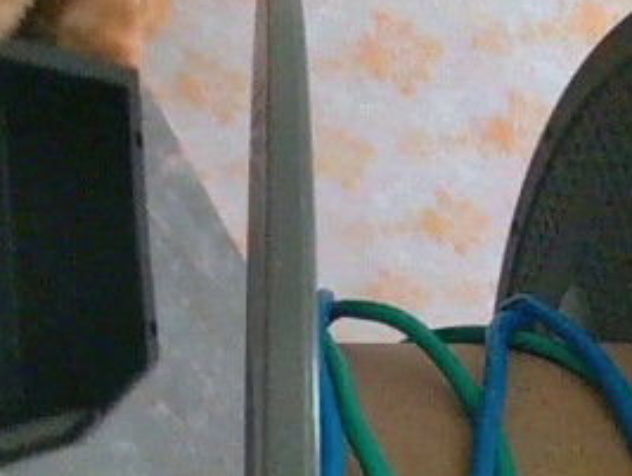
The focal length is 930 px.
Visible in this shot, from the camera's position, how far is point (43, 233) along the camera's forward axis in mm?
454

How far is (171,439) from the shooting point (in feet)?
1.930

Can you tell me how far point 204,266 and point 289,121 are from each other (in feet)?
1.866

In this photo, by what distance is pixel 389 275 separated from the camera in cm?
69.3

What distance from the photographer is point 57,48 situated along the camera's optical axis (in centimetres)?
38.7

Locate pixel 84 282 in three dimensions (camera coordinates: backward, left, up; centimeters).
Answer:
(-44.5, 11.2, -2.2)

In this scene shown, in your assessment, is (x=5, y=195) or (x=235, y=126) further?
(x=235, y=126)

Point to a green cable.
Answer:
[365,441]

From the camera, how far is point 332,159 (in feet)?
2.026

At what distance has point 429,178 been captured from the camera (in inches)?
24.13

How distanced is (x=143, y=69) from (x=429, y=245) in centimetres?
23.1

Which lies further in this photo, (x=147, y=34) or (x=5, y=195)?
(x=147, y=34)

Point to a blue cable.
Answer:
[486,451]

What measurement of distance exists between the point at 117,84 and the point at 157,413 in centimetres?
23.4

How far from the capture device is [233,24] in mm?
552

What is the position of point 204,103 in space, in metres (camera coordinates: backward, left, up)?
(-0.601, 0.072, 0.087)

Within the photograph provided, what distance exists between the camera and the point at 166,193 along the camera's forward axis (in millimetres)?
606

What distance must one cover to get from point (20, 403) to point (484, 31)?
1.040 ft
